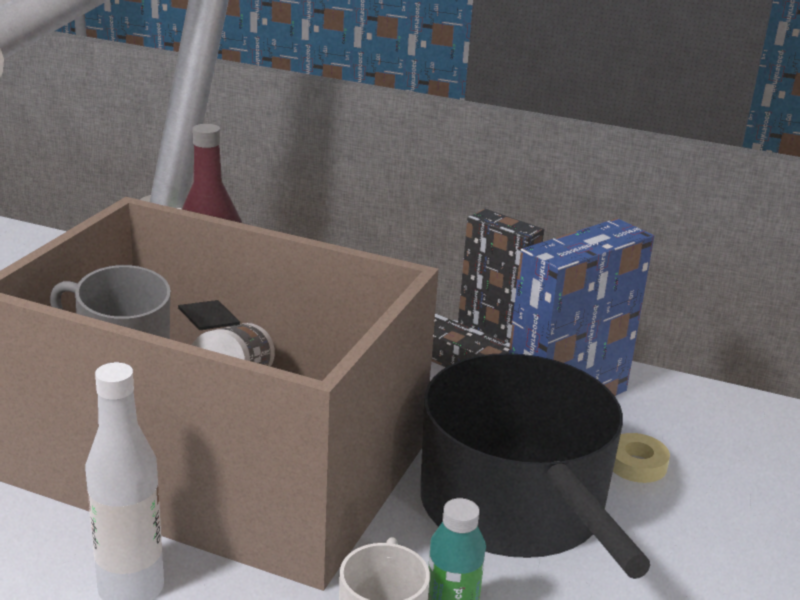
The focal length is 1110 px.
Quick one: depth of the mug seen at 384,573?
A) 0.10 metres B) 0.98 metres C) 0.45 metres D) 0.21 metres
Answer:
B
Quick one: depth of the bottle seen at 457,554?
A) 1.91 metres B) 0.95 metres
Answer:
B
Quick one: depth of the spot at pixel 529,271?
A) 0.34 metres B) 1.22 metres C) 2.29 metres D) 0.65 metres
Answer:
B
